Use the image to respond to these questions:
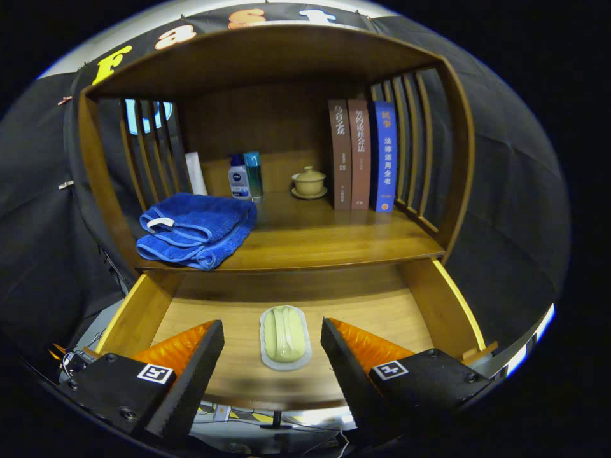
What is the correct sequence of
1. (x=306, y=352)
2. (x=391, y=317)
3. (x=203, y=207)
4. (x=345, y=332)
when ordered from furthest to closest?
(x=203, y=207) → (x=391, y=317) → (x=306, y=352) → (x=345, y=332)

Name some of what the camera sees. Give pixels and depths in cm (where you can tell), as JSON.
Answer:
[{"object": "soap dish", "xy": [284, 338], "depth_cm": 24.4}, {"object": "small lidded cup", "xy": [309, 182], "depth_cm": 46.4}, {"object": "wooden countertop", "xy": [319, 244], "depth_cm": 32.2}, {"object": "open drawer", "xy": [452, 305]}, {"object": "folded blue towel", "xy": [196, 229], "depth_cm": 28.2}]

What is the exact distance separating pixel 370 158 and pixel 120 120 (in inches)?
19.17

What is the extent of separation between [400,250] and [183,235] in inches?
13.19

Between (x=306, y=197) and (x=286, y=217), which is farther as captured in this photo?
(x=306, y=197)

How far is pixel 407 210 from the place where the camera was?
39.8cm

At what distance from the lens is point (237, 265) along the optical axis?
0.279 m

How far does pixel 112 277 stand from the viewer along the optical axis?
0.875 m

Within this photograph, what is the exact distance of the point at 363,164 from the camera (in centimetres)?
37.9

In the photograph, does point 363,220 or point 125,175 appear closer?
point 363,220

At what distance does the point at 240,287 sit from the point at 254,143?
413 mm

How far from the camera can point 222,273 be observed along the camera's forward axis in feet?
0.890

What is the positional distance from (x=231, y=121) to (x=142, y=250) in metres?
0.424

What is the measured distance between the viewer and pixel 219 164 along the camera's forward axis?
52.0 cm

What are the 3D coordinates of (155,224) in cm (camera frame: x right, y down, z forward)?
(-23.8, -1.2, 27.2)

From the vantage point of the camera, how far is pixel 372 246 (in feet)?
1.018

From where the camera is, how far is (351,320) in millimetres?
305

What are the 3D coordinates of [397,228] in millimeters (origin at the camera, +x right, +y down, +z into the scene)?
(170, -4, 359)
